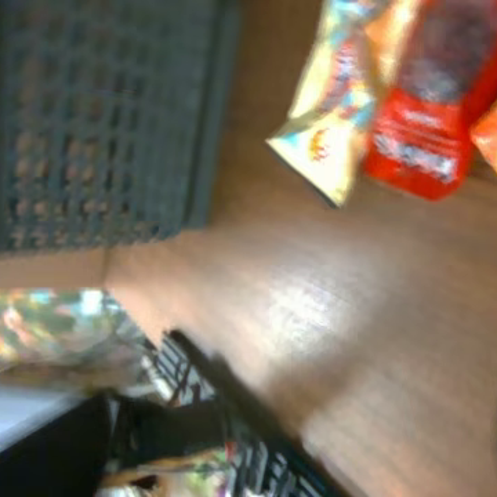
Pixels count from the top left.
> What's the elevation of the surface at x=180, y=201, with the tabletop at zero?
Roughly 4.7 centimetres
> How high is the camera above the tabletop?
Roughly 31.9 centimetres
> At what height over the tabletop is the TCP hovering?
Roughly 25.6 centimetres
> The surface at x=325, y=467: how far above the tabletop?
Roughly 0.0 centimetres
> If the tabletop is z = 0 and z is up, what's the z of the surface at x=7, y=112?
Roughly 25.0 centimetres
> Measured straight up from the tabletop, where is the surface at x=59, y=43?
Roughly 21.1 centimetres
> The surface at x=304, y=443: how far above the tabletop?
Roughly 0.0 centimetres
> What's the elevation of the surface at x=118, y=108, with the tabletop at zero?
Roughly 14.6 centimetres
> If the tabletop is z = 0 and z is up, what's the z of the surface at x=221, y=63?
Roughly 1.9 centimetres
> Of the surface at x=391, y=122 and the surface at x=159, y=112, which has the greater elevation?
The surface at x=159, y=112
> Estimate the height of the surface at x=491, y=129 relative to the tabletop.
Roughly 2.9 centimetres
